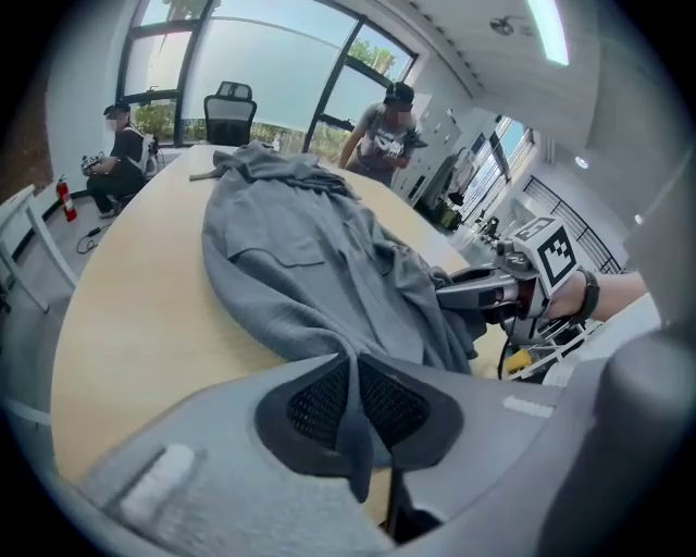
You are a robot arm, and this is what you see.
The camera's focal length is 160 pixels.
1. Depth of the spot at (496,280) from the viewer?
157mm
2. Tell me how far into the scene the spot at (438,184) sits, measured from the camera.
2568mm
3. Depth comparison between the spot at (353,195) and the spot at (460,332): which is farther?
the spot at (353,195)
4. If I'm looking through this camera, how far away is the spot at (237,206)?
237mm
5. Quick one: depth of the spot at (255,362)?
127mm
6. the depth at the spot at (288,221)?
271mm
